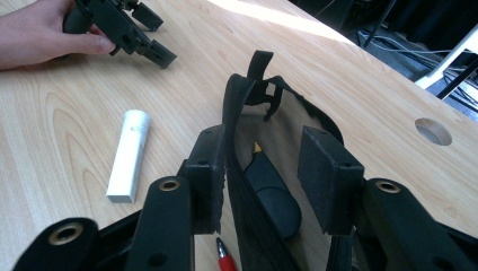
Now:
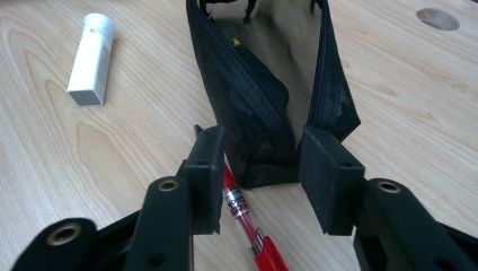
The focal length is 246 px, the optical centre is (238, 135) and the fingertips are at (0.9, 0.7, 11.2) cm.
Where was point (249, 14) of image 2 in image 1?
[271, 115]
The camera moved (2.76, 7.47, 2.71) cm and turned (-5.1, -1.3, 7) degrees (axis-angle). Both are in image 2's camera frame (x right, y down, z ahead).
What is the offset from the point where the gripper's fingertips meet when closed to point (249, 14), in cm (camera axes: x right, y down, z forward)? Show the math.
In image 1: (271, 115)
Lens distortion: small
Without the rotation = (271, 115) rotated by (5.1, 1.3, -7) degrees = (273, 88)
Shift in y = 88 − 14 = 74 px
Pixels from centre = 88 − 135 = -47 px
Depth = (focal length × move down − pixels from centre × move ahead) / shift = (246 × 7.47 − (-47) × 2.71) / 74 = (1837.62 − (-127.37)) / 74 = 1964.99 / 74 = 26.6 cm
Right of the camera = (x − centre x) × depth / focal length = (249 − 238) × 26.6 / 246 = 1.2 cm
Down from the camera = (y − centre y) × depth / focal length = (14 − 135) × 26.6 / 246 = -13.1 cm
Offset = (right, down, depth) − fingertips = (1.2, -13.1, 26.6) − (0.9, 0.7, 11.2) = (0.3, -13.8, 15.4) cm
Would closing now pinch that exact spot? no
